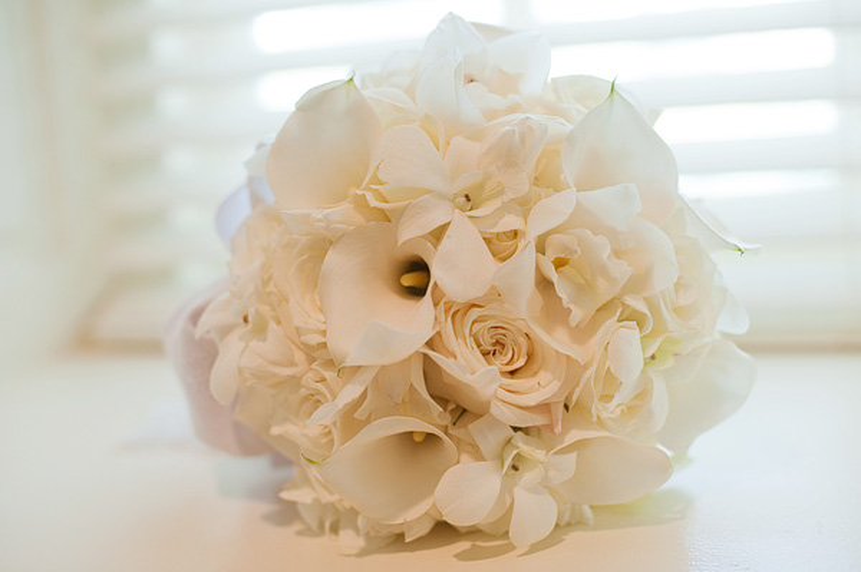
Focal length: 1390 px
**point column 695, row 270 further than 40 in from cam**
nope

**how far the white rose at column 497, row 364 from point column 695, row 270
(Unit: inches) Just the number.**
4

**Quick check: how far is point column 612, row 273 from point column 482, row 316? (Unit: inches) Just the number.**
2

